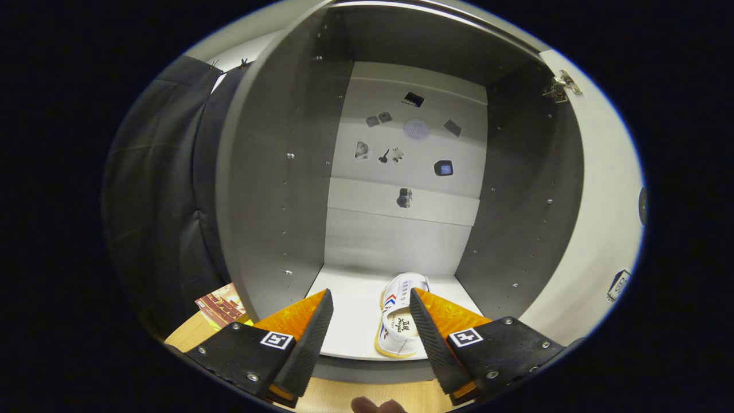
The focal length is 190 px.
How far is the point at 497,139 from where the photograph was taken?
30.8cm

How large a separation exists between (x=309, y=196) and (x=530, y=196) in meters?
0.344

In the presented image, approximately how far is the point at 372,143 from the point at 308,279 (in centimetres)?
33.2

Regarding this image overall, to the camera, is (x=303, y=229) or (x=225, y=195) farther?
(x=303, y=229)

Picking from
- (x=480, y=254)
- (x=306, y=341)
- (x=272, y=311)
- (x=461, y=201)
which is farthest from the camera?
(x=461, y=201)

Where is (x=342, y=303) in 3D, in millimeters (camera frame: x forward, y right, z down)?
(286, -51, 177)

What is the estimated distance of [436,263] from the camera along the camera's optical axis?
1.367ft

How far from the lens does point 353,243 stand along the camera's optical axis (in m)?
0.409

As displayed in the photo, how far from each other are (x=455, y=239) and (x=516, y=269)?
0.634 feet

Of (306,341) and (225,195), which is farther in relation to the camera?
(225,195)

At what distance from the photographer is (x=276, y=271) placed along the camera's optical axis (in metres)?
0.191

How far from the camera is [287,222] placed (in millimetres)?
213

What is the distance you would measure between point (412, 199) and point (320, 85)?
0.299m

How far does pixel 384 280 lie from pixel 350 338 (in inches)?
7.31

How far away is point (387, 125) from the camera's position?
36.0 cm

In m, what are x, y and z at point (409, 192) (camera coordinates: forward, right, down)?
(0.382, 0.077, -0.051)

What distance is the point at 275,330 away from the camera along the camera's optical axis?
0.242ft

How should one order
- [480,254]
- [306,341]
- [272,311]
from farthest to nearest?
[480,254], [272,311], [306,341]

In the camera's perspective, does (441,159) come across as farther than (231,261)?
Yes

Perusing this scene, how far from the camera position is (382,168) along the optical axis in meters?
0.377

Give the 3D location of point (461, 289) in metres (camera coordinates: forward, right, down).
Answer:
(0.352, 0.200, 0.192)

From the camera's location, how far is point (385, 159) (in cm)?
37.4

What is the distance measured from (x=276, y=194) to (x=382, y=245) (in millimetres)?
280
